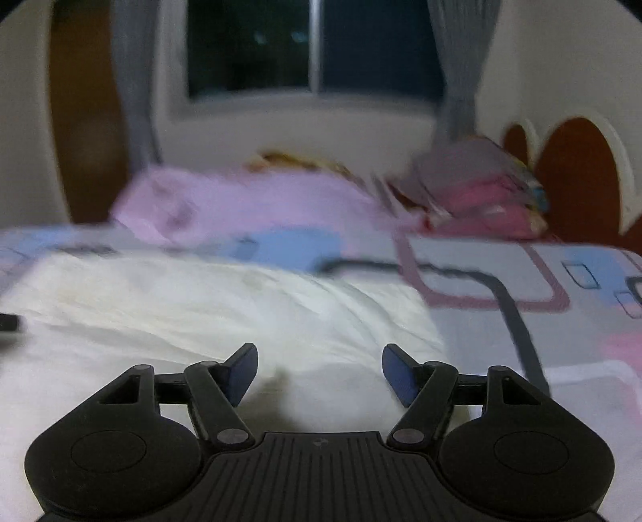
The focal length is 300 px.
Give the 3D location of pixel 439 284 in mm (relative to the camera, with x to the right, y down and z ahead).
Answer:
(146, 6, 356)

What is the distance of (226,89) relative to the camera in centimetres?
151.9

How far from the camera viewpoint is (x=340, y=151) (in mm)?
1666

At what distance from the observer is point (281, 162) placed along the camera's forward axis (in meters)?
1.406

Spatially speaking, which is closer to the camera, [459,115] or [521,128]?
[521,128]

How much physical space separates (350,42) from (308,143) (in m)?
0.691

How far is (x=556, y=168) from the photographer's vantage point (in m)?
0.992

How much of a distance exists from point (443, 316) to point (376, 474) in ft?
0.940

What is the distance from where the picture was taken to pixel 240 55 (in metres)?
1.395

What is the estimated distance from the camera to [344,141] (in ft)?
5.371

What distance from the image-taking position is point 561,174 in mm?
963

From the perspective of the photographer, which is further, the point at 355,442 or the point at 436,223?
the point at 436,223

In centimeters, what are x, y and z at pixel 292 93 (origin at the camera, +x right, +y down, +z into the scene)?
(-17.7, -109.1, 152.1)

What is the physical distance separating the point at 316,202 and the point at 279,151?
111.1 cm

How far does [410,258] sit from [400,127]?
1.498 meters

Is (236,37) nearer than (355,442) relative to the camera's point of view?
No

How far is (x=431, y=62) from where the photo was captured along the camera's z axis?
4.422ft
